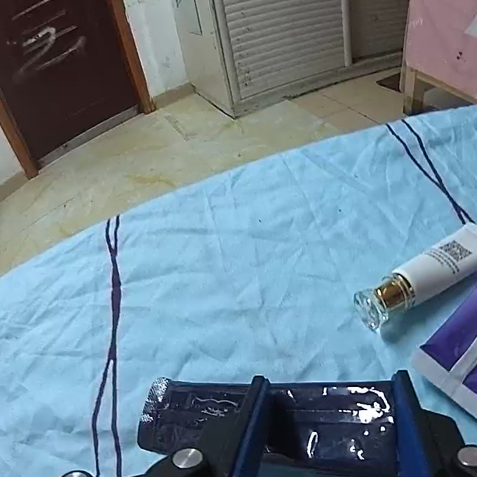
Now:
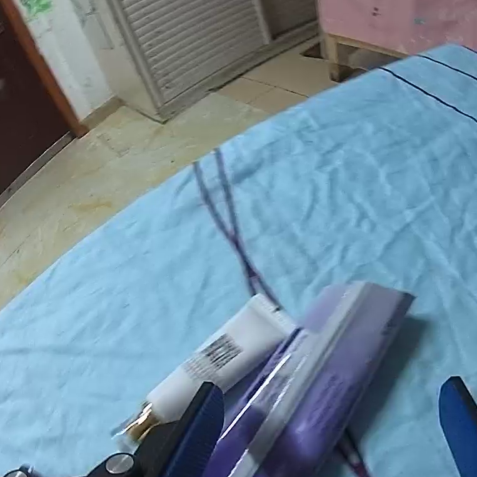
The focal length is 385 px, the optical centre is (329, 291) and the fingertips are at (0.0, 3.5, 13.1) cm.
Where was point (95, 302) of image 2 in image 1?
[302, 203]
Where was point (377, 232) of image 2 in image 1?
out of view
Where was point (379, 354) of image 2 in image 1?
out of view
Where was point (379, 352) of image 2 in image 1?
out of view
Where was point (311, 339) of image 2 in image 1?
out of view
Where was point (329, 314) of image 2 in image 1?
out of view
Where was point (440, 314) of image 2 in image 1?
out of view
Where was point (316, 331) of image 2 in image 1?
out of view
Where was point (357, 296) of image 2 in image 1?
out of view
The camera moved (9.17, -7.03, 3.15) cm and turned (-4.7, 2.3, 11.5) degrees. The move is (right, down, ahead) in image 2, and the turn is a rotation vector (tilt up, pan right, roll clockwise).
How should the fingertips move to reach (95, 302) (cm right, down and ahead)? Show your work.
Match in image 1: (302, 203)
Lens distortion: too large to triangulate
Depth ≈ 18.2 cm
Right of the camera ≈ -12.7 cm
Down from the camera ≈ 0.6 cm
Offset = (right, down, depth) − fingertips = (-12.7, 0.6, 18.2) − (0.0, 3.5, 13.1) = (-12.7, -2.9, 5.1) cm
Between the fingers? no
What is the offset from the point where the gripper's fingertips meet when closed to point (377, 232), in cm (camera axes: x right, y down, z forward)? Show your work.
Match in image 1: out of view, so can't triangulate
Depth ≈ 18.3 cm
Right of the camera = (x − centre x) × depth / focal length = (377 − 329) × 18.3 / 385 = 2.3 cm
Down from the camera = (y − centre y) × depth / focal length = (232 − 291) × 18.3 / 385 = -2.8 cm
Offset = (right, down, depth) − fingertips = (2.3, -2.8, 18.3) − (0.0, 3.5, 13.1) = (2.3, -6.3, 5.2) cm
Between the fingers? no
